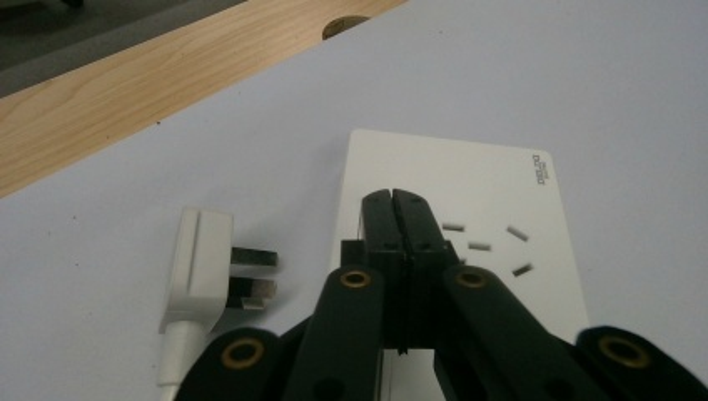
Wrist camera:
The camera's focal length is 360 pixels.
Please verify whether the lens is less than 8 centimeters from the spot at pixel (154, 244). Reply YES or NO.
NO.
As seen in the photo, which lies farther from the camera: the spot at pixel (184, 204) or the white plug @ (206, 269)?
The spot at pixel (184, 204), I'd say.
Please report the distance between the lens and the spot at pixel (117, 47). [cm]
The camera is 115.8 centimeters from the spot at pixel (117, 47).
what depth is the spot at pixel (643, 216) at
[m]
Estimated at 0.164 meters.
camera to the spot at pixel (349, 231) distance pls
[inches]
Maybe 4.3 inches.
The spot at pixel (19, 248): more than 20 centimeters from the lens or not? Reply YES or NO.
NO.
